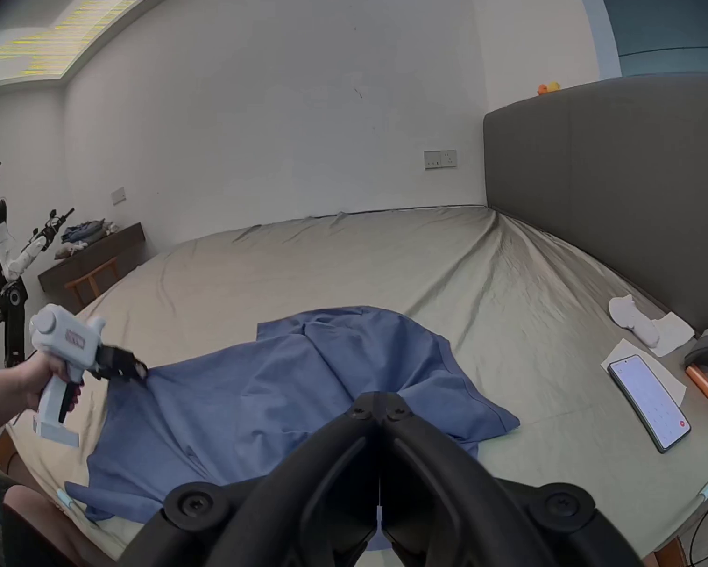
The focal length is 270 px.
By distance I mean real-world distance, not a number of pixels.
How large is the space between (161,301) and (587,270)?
123.6 cm

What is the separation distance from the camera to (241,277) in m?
0.786

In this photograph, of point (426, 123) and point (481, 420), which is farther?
point (426, 123)

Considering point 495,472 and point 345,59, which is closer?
point 495,472

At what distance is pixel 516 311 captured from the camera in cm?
42.1

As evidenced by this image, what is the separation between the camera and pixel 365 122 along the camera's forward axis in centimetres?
120.4

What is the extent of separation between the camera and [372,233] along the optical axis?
3.274 feet

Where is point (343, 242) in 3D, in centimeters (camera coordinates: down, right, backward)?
(-14.4, -3.6, -93.3)

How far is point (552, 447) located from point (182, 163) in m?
1.922

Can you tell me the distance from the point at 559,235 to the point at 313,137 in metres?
1.216

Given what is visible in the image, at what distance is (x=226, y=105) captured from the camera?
1171 mm

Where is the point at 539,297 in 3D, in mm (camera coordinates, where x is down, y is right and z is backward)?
(27, 367, -443)

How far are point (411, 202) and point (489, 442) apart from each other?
1.310m

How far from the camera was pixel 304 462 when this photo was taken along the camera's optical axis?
0.063 m

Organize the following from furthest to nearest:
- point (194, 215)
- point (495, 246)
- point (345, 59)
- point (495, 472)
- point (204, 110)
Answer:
point (194, 215), point (204, 110), point (345, 59), point (495, 246), point (495, 472)

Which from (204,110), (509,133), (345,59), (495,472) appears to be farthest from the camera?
(204,110)

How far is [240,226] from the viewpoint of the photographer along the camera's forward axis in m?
1.482

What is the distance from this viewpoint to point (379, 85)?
110.9 centimetres

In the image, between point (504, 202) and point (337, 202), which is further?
point (337, 202)

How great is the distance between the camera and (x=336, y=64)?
1068 millimetres

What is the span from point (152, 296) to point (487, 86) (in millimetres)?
1790

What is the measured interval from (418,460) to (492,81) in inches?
61.65

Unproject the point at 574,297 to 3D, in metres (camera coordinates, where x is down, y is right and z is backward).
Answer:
(0.028, 0.443, -0.413)
